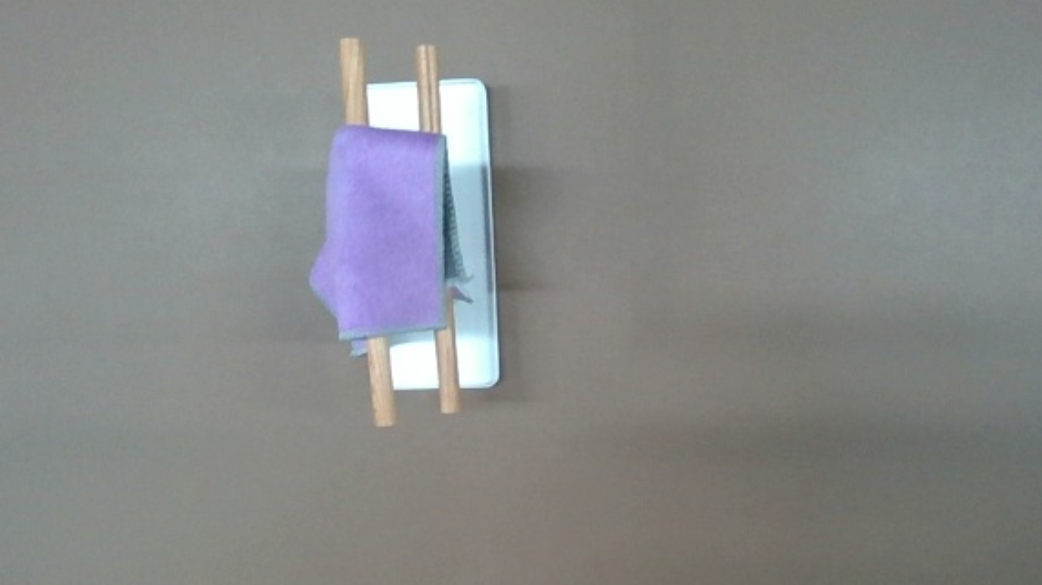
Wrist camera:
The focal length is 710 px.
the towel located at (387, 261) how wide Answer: About 3.5 inches.
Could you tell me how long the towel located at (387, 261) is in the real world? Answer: I'd put the towel located at (387, 261) at 5.0 inches.
